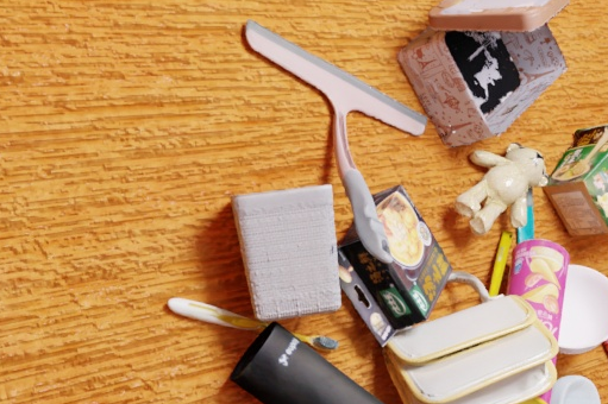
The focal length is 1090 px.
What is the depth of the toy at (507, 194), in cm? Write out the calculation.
Opposite edges: (539, 152), (474, 233)
Physical size parallel to the image plane ≈ 11.8 cm
Size in the image = √((539 - 474)² + (233 - 152)²) = 104 px
Distance = focal length × physical size / size in the image = 1090 × 11.8 / 104 = 123.7 cm
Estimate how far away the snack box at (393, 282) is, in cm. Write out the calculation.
Opposite edges: (354, 221), (417, 323)
Physical size parallel to the image plane ≈ 12.2 cm
Size in the image = √((417 - 354)² + (323 - 221)²) = 120 px
Distance = focal length × physical size / size in the image = 1090 × 12.2 / 120 = 110.8 cm
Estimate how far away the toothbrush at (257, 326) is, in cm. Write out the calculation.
Opposite edges: (167, 303), (338, 346)
Physical size parallel to the image plane ≈ 16.6 cm
Size in the image = √((338 - 167)² + (346 - 303)²) = 176 px
Distance = focal length × physical size / size in the image = 1090 × 16.6 / 176 = 102.8 cm
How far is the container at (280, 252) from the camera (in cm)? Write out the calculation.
Opposite edges: (281, 189), (297, 317)
Physical size parallel to the image plane ≈ 11.8 cm
Size in the image = √((297 - 281)² + (317 - 189)²) = 129 px
Distance = focal length × physical size / size in the image = 1090 × 11.8 / 129 = 99.7 cm
